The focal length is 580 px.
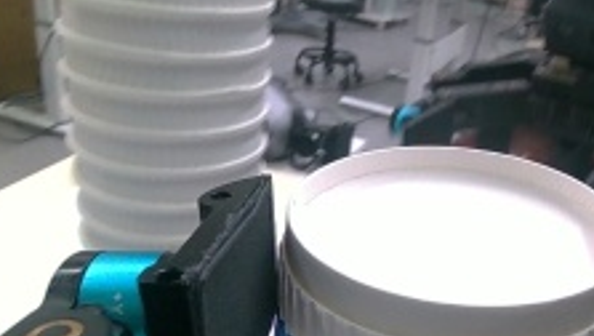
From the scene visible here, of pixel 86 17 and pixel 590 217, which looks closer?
pixel 590 217

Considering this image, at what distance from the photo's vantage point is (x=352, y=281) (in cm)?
7.9

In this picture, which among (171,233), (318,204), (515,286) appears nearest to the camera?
(515,286)

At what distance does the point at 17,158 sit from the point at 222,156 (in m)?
2.074

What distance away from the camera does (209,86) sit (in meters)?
0.225

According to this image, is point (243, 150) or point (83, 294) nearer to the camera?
point (83, 294)

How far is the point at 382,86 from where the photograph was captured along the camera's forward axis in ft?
10.811

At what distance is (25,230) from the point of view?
542mm

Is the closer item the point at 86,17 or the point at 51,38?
the point at 86,17

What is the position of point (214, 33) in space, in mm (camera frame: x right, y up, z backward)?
(-28, 48, -219)

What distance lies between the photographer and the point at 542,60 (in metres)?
0.277

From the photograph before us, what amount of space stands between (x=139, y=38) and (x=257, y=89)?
1.82 inches

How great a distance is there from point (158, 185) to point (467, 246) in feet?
0.537

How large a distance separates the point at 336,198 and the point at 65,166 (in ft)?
2.056

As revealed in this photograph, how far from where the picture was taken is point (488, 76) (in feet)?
0.932

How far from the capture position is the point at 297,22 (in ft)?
13.834

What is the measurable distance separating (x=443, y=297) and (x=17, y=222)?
0.546 m

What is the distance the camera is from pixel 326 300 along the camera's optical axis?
8.4cm

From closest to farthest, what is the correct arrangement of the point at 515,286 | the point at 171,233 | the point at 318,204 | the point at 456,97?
the point at 515,286, the point at 318,204, the point at 171,233, the point at 456,97

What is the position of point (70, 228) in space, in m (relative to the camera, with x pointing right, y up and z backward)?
(-0.197, -0.055, -0.550)

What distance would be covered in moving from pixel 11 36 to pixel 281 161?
1.254m

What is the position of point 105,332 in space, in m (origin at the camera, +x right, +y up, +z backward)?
(-0.022, -0.019, -0.070)

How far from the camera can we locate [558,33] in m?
0.258
